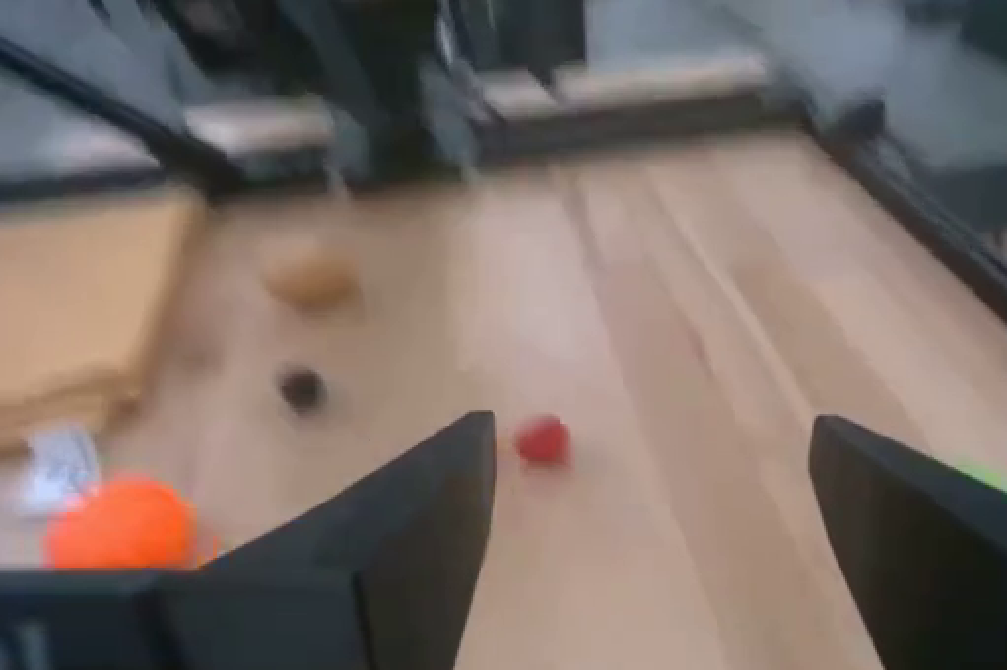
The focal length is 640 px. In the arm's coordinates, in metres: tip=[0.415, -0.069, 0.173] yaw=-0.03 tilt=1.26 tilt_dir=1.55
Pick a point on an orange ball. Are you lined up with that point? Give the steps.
Orange ball: at (123, 523)
Going straight down, the gripper lands: below the picture
Error right in the picture ≈ -0.217 m
Error up in the picture ≈ 0.092 m
Picture right, in the arm's axes = (cos(yaw), sin(yaw)) = (cos(-0.03), sin(-0.03)) = (1.000, -0.030)
Picture up, in the arm's axes = (-sin(yaw), cos(yaw)) = (0.030, 1.000)
Move = error right × picture right + error up × picture up = -0.217 × (1.000, -0.030) + 0.092 × (0.030, 1.000) = (-0.214, 0.099) m
Target = tip + move = (0.415, -0.069) + (-0.214, 0.099) = (0.201, 0.030) m
Length of the move = √((-0.214)² + 0.099²) = 0.236 m
Lined up (within 0.02 m)? 0.236 ≥ 0.02, so no
